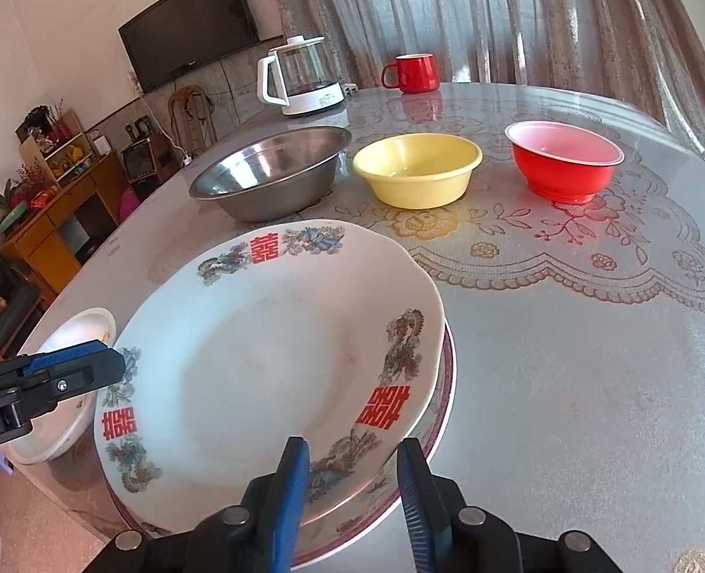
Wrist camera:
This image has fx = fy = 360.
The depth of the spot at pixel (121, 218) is 2435mm.
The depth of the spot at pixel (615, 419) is 135mm.
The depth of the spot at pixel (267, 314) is 222mm.
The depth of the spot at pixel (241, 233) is 349mm.
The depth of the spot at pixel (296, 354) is 196mm.
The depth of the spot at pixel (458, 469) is 140mm.
